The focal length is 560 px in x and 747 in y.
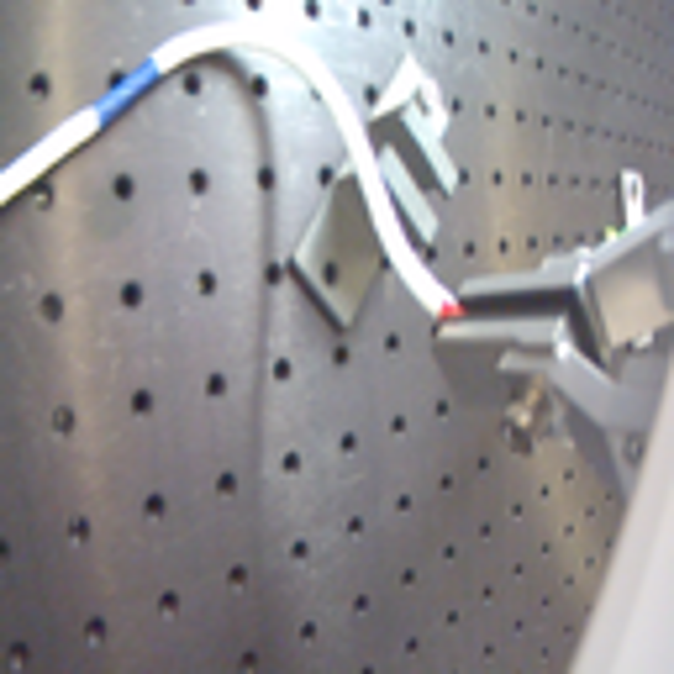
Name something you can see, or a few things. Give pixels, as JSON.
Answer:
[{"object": "cable", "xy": [376, 186]}, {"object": "fixture", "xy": [365, 218]}]

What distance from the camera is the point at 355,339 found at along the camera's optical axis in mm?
208

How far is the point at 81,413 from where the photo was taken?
150 millimetres

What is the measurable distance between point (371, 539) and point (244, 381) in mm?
72

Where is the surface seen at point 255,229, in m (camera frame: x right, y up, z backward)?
(-0.029, 0.028, -0.183)

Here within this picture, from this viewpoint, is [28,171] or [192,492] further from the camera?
[192,492]

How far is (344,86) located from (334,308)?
65mm

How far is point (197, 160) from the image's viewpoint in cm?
17.1

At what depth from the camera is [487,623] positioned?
10.08 inches

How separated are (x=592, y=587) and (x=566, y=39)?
0.258 meters

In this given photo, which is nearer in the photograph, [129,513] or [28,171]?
[28,171]

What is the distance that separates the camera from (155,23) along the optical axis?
0.527ft

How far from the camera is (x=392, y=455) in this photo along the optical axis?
0.717 ft

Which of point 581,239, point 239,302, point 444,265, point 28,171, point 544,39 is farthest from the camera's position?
point 581,239

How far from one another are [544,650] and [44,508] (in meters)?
0.273

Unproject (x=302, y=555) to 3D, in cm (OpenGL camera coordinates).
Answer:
(-1.4, -5.9, -19.8)

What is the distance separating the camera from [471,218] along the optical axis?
0.804 ft

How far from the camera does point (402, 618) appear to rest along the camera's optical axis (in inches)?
8.80
